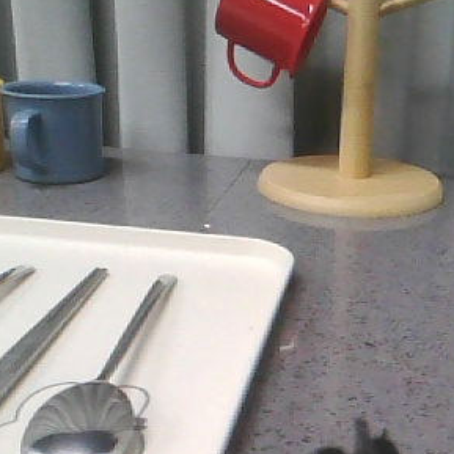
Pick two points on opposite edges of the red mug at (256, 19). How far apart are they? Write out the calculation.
Actual size ≈ 7.1 cm
Edges: (219, 3), (312, 43)
Size in the image = √((312 - 219)² + (43 - 3)²) = 101 px
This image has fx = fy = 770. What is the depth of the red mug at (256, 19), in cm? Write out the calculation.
Distance from the camera = focal length × actual size / size in the image = 770 × 7.1 / 101 = 54.1 cm
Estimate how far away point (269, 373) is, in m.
0.343
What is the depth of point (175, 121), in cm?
71.1
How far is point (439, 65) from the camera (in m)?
0.682
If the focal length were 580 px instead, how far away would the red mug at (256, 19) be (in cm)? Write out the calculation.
Distance from the camera = focal length × actual size / size in the image = 580 × 7.1 / 101 = 40.8 cm
